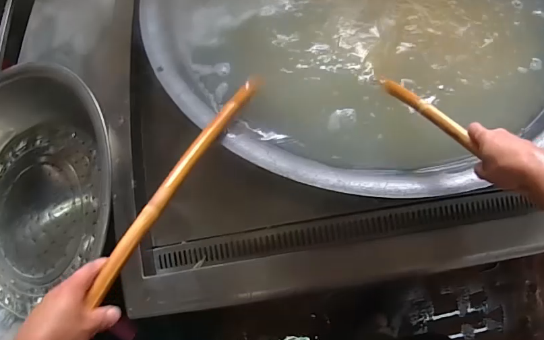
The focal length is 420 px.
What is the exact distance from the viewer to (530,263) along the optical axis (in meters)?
1.338

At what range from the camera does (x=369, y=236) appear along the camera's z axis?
709 millimetres

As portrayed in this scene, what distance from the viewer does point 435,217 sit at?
69.5 centimetres

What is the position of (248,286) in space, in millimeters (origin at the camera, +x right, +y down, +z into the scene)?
(-43, 201, 708)

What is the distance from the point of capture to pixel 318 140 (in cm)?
66.5

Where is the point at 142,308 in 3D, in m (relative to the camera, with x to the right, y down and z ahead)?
(-0.248, 0.245, 0.722)

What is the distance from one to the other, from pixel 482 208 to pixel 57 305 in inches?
26.57

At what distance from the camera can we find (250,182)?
0.863 meters

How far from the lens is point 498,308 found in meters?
1.318

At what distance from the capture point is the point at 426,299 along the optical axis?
1351mm

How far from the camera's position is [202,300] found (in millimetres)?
712

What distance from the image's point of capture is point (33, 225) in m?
0.881

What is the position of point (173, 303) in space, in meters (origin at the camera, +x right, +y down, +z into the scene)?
(-0.183, 0.232, 0.709)
